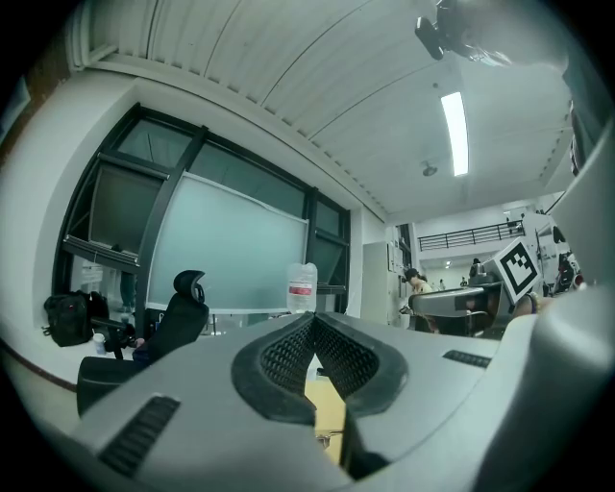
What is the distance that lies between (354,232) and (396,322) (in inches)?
67.94

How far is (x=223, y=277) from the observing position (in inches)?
49.50

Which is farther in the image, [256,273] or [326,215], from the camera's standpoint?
[326,215]

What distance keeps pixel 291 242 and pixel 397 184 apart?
208.7cm

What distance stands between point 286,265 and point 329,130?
1.74m

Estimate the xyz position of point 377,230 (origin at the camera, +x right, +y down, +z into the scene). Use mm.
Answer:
(1447, -304, 2918)

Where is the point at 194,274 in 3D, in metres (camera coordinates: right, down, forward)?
(-0.649, 0.170, 0.693)

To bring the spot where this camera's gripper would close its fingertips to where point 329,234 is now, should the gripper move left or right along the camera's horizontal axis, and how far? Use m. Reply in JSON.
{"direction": "right", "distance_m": 0.300}

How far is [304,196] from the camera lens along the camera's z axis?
221.1 centimetres

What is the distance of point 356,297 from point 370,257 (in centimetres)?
68.9

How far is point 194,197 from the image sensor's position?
44.67 inches

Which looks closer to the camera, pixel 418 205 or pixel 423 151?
pixel 423 151

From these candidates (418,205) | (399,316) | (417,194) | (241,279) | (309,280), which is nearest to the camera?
(309,280)

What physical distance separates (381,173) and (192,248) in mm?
2662

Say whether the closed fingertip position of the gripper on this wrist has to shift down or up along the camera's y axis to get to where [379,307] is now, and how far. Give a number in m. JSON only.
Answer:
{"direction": "down", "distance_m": 0.851}

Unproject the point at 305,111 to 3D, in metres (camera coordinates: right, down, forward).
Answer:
(-0.043, -1.452, 1.265)

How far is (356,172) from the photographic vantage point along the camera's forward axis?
2.12 metres

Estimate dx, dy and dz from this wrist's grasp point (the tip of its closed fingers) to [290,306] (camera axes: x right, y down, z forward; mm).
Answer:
(-162, 465, 1050)

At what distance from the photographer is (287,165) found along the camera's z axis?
175.7 cm

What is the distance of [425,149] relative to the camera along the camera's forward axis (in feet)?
4.65

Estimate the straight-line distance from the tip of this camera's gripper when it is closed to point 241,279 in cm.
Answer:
147.0

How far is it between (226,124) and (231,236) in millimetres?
1188

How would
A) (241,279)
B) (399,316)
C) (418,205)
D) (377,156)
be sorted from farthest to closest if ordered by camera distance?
1. (418,205)
2. (399,316)
3. (377,156)
4. (241,279)

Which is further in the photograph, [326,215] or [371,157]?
[326,215]

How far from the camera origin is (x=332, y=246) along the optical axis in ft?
7.84

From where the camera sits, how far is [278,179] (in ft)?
6.28

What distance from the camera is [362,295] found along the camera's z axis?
213.6 cm
